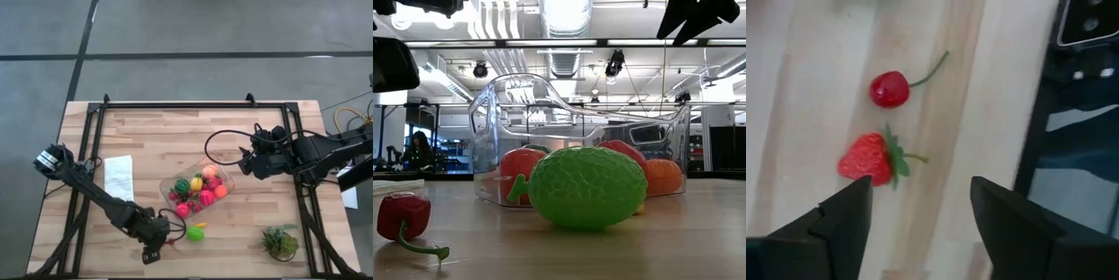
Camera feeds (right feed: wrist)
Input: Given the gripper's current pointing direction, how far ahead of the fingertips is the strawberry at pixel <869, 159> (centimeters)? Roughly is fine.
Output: 3
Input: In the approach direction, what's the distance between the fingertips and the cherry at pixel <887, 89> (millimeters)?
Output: 51
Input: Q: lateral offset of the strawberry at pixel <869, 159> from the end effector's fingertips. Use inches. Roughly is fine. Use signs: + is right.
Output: -1
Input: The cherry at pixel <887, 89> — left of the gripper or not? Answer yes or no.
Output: Yes.
